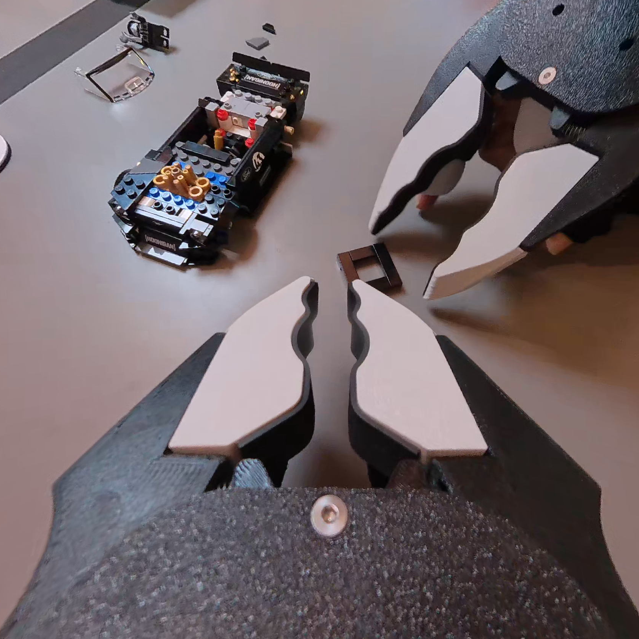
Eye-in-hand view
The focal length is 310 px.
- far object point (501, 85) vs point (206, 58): point (206, 58)
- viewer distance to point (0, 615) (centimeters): 13
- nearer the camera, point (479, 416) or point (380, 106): point (479, 416)
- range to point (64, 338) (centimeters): 18
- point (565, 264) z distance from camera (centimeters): 19
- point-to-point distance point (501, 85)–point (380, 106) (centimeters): 15
